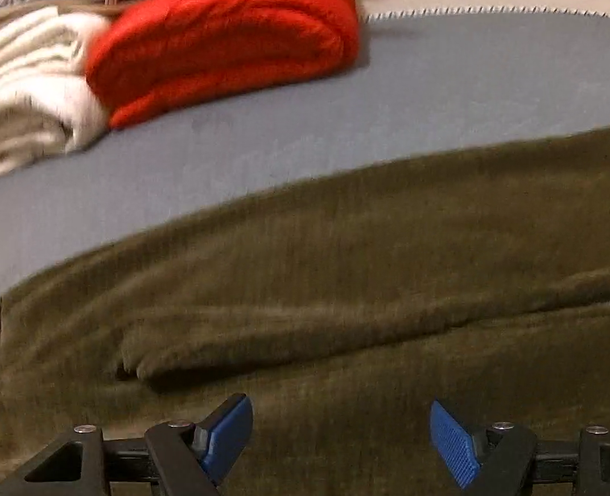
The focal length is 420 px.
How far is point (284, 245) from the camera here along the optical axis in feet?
1.34

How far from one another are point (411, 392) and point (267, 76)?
763 mm

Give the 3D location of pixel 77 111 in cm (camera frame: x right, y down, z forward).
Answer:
(-55.2, -34.5, 89.4)

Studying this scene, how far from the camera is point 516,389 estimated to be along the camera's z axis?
0.22 meters

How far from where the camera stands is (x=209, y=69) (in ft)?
2.78

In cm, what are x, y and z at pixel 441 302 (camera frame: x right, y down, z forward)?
(9.7, 3.7, 29.2)

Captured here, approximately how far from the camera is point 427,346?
0.26 meters

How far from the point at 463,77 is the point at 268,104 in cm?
35.7

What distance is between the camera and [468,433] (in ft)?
0.29

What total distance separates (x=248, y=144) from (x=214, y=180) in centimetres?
9.8

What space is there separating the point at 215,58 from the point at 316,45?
214 mm

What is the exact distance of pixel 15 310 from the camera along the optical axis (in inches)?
17.48

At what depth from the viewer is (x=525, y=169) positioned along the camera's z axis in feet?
1.34

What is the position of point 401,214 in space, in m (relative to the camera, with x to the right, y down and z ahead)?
(0.091, -0.033, 0.401)

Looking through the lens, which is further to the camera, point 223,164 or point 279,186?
point 223,164

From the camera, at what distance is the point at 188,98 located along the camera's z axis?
2.964 feet

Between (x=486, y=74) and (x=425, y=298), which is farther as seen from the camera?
(x=486, y=74)

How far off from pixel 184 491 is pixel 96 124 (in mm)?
1076

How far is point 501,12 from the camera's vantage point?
1.07 meters

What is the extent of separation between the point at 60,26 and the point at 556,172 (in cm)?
110.1

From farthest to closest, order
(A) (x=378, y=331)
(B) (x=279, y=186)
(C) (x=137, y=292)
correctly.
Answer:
1. (B) (x=279, y=186)
2. (C) (x=137, y=292)
3. (A) (x=378, y=331)

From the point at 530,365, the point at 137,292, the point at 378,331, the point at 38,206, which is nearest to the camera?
the point at 530,365
